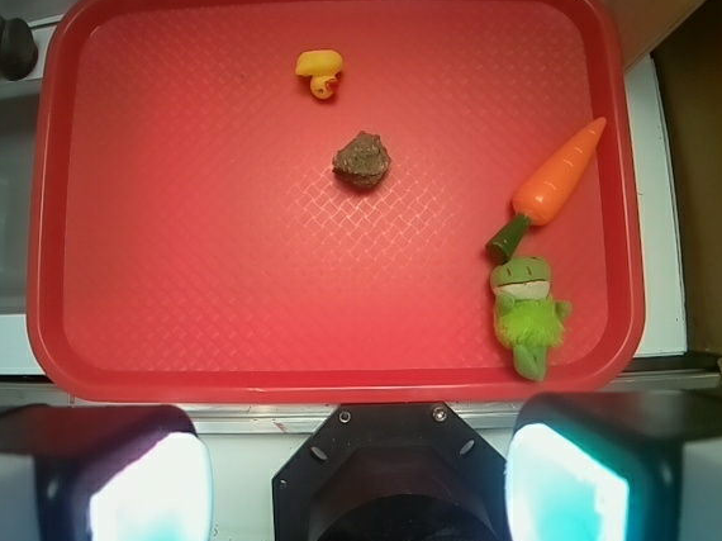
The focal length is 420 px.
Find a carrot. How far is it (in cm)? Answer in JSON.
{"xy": [551, 186], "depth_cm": 27.3}
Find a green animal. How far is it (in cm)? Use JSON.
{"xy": [528, 313], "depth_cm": 24.5}
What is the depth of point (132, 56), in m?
0.308
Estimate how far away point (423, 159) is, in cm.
29.7
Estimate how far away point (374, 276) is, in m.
0.291
